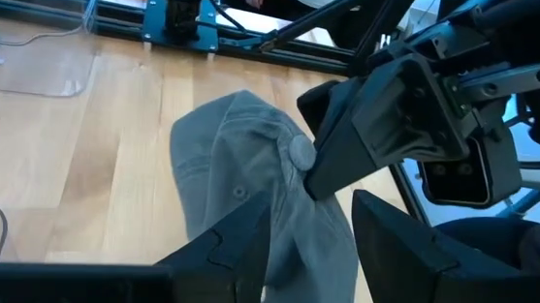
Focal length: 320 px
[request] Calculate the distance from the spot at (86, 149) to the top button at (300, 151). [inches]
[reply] That's roughly 13.4in.
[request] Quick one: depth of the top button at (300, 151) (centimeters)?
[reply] Its depth is about 14.9cm.
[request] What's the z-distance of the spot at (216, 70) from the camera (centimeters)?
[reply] Roughly 55.9cm from the viewpoint.
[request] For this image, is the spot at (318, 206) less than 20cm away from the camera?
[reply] Yes
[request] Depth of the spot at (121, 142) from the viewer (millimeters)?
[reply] 410mm, roughly.
